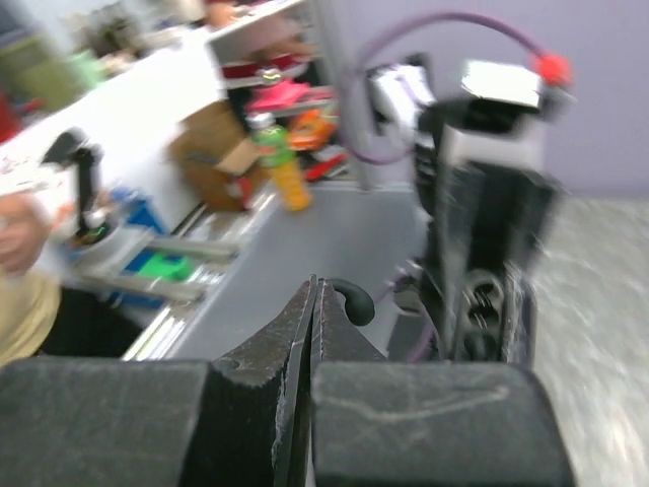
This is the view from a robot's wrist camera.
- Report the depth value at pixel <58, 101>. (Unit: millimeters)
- 1867 mm.
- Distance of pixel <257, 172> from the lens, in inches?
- 96.9 in.
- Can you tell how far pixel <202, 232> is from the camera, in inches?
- 95.9 in.
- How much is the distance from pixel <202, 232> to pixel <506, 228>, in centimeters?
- 235.2 cm.
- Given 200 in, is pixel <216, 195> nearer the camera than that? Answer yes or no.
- Yes.
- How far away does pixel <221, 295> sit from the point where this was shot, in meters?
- 0.763 m.
